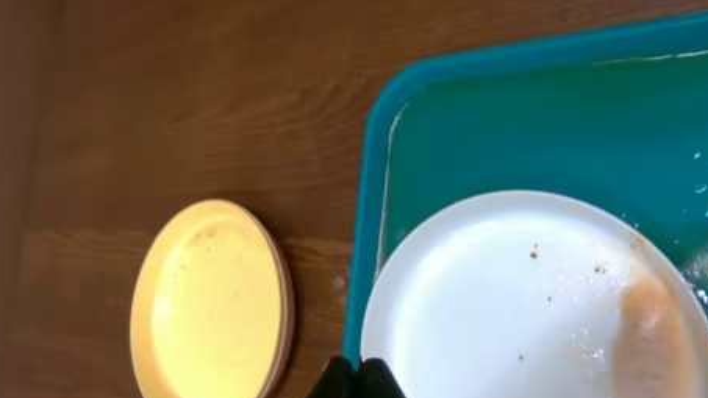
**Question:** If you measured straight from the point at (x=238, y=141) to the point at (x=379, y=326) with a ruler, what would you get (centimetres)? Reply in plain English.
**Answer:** The distance separating the point at (x=238, y=141) and the point at (x=379, y=326) is roughly 22.8 cm.

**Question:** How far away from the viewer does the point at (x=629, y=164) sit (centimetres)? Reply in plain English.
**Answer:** The point at (x=629, y=164) appears at a camera distance of 26.5 cm.

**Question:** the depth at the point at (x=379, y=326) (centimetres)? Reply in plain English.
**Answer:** In camera coordinates, the point at (x=379, y=326) has a depth of 30.8 cm.

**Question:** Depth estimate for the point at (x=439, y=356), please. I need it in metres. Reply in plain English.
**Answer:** The point at (x=439, y=356) lies at roughly 0.295 m from the camera.

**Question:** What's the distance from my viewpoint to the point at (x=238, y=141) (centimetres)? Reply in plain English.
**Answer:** The point at (x=238, y=141) is at a depth of 45.4 cm.

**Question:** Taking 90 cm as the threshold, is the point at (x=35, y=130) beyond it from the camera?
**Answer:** Nope.

